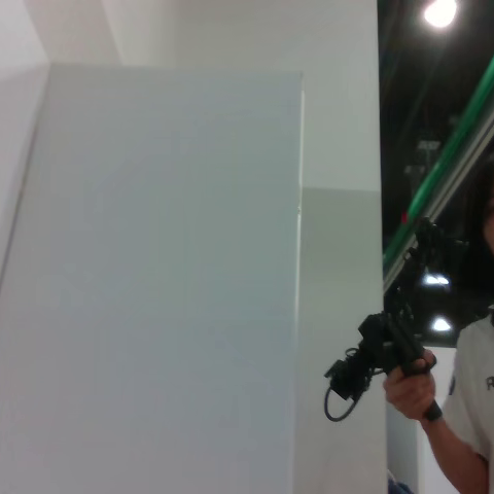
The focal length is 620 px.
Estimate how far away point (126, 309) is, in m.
0.804
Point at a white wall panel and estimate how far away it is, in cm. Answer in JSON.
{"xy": [159, 289], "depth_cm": 81.7}
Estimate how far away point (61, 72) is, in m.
0.939
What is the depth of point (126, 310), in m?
0.803
